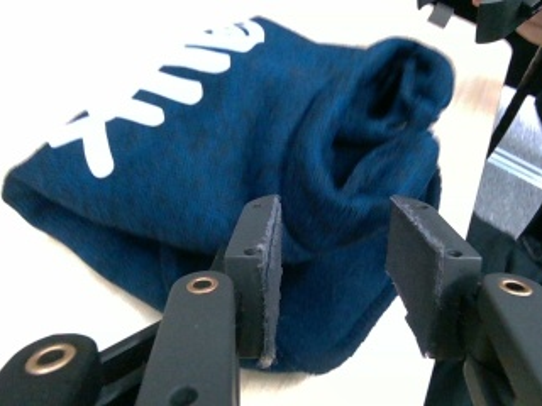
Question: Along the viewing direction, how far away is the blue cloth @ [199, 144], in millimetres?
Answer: Somewhere near 161 mm.

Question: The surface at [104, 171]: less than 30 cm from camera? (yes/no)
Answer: Yes

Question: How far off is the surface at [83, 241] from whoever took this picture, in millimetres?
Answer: About 184 mm.

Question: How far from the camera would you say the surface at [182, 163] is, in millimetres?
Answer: It's about 157 mm away.

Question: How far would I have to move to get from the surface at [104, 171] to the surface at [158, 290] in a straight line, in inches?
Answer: The distance is about 2.3 in.

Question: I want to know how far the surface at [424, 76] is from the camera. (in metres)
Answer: Around 0.176 m.

